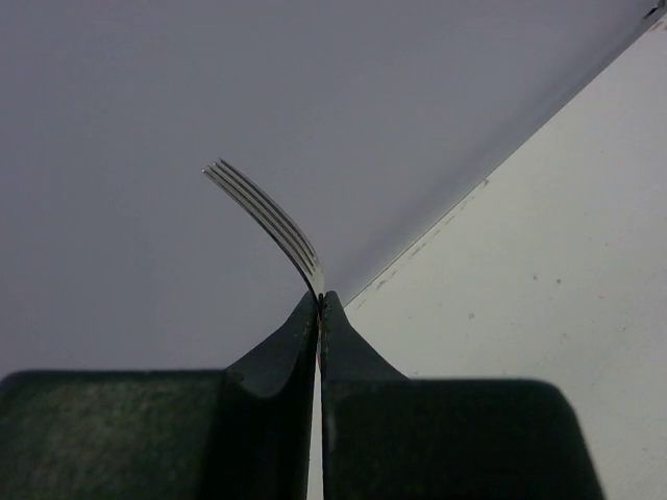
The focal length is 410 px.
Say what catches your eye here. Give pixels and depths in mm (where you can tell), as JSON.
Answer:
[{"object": "fork", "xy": [266, 214]}, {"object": "back wall", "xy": [156, 83], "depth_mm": 416}]

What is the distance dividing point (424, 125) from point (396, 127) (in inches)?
1.94

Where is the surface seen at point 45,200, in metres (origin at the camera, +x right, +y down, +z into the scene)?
(-0.304, -0.055, 0.415)

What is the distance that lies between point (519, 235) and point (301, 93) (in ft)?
1.107

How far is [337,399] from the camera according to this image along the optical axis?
0.033 meters

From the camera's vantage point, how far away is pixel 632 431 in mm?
354

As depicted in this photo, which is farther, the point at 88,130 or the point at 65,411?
the point at 88,130

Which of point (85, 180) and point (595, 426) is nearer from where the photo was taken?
point (595, 426)

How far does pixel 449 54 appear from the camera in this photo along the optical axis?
56.0 cm

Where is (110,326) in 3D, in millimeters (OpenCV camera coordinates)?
(-287, 92, 505)

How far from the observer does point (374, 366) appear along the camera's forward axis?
0.274 feet

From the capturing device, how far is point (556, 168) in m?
0.582

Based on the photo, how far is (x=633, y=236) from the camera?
0.462 m

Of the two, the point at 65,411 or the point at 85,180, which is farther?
the point at 85,180

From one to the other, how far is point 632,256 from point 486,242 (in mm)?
169

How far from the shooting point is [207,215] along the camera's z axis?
1.644 feet

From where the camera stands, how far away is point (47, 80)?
0.375 metres

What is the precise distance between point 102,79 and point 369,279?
0.423 metres
